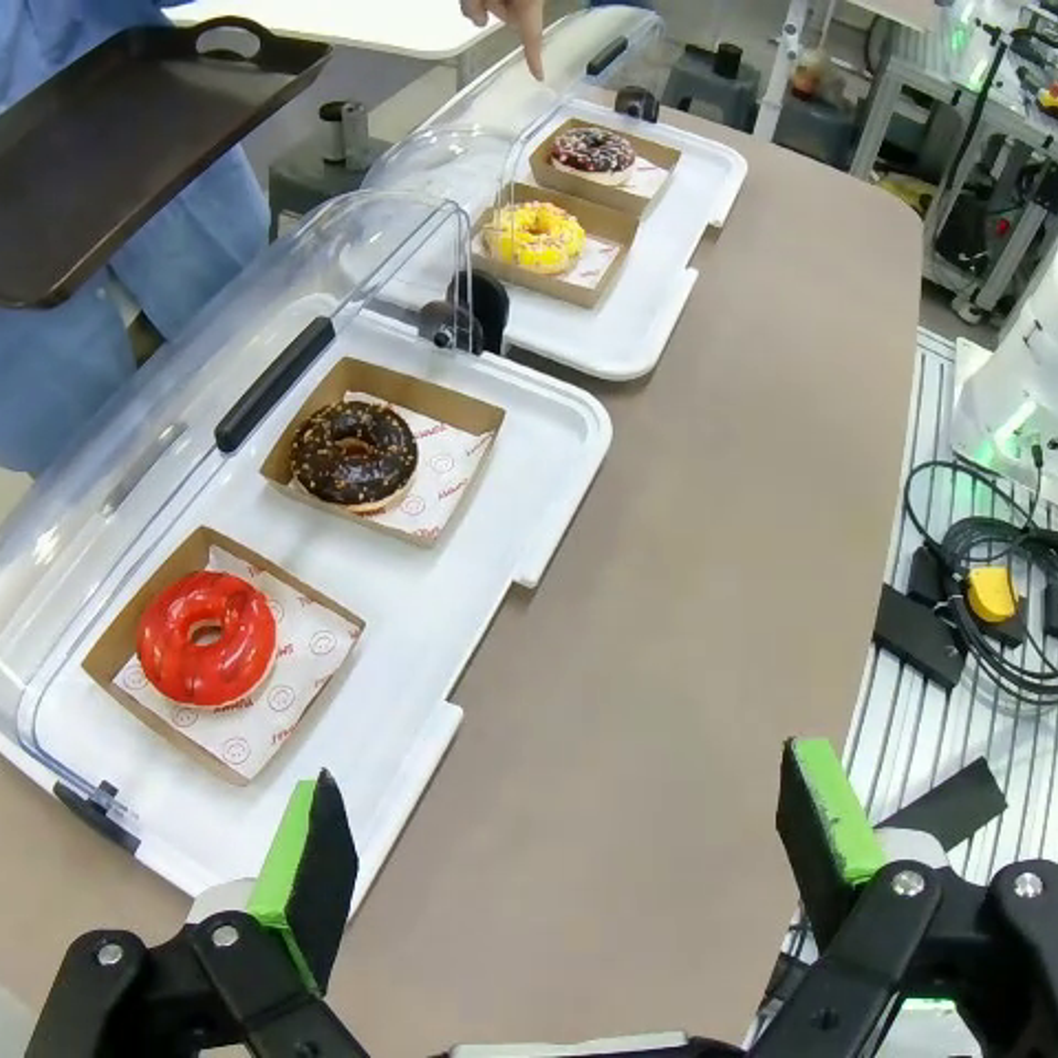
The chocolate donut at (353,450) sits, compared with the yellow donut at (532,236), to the left in the photo.
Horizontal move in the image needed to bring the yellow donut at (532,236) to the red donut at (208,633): left.
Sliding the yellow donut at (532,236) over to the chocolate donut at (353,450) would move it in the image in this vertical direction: down.
